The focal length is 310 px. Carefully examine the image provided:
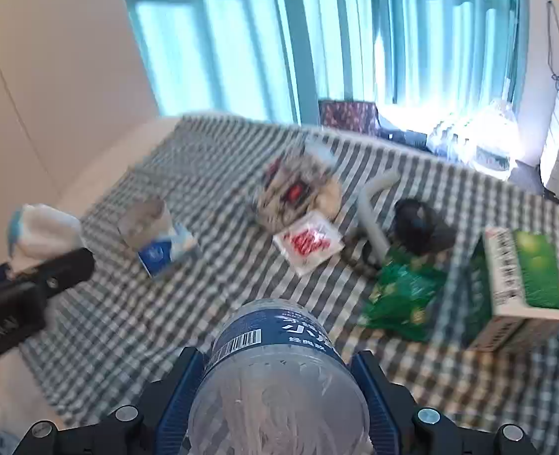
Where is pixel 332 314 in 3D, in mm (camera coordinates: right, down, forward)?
(49, 79, 273)

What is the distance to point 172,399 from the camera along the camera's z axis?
7.6 centimetres

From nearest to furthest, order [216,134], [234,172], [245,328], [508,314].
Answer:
1. [245,328]
2. [508,314]
3. [234,172]
4. [216,134]

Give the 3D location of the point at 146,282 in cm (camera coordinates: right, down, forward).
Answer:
(-16.2, 6.3, 34.7)

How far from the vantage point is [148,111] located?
26.62 inches

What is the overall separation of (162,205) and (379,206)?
0.960 ft

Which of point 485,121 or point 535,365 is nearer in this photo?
point 535,365

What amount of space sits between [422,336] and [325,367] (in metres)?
0.20

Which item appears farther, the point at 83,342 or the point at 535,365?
the point at 83,342

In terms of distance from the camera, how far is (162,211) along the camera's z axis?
39.9 cm

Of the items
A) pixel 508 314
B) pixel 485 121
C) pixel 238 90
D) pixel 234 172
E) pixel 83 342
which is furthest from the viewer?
pixel 485 121

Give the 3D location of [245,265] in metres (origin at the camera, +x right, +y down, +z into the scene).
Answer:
(-0.037, 0.042, 0.338)

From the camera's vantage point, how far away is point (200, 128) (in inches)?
23.02

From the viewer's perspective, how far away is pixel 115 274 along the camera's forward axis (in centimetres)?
36.4

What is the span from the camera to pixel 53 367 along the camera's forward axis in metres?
0.27

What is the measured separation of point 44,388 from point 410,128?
1889 mm

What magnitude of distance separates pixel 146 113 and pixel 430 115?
171.8cm

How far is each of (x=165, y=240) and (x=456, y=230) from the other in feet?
1.15

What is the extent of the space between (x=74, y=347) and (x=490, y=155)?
1.58 meters

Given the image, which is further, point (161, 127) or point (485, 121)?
point (485, 121)

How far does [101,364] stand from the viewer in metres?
0.27

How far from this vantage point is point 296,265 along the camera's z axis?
1.056 feet

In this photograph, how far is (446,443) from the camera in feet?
0.18
